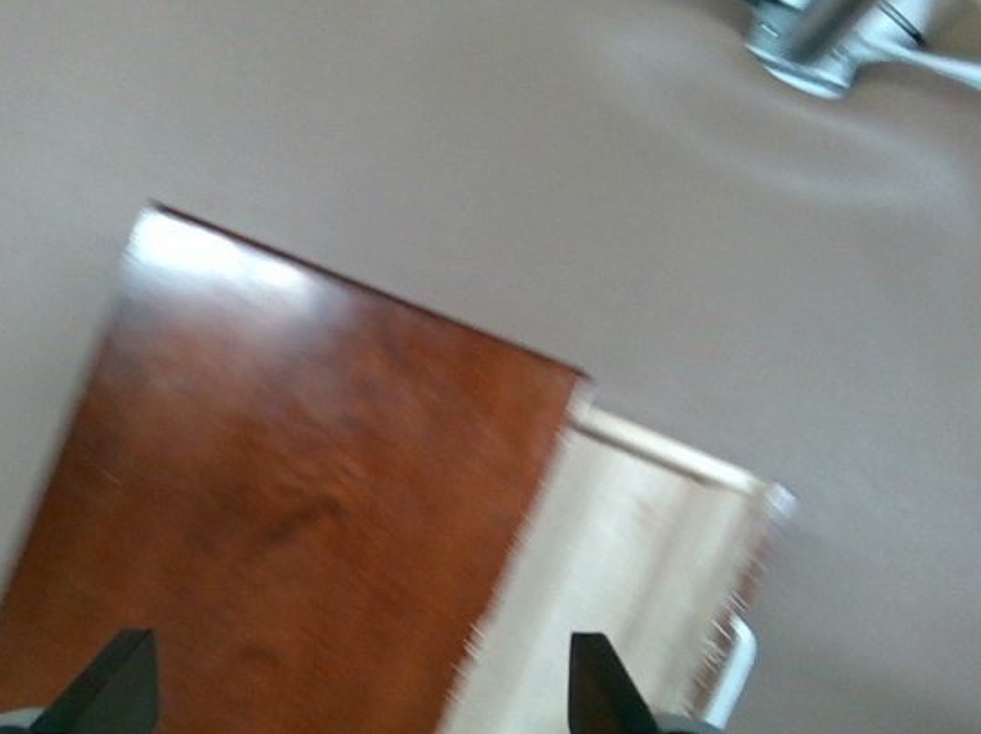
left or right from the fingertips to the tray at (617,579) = right
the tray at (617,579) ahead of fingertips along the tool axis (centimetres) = 29
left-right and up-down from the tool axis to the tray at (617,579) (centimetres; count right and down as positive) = 15, 8
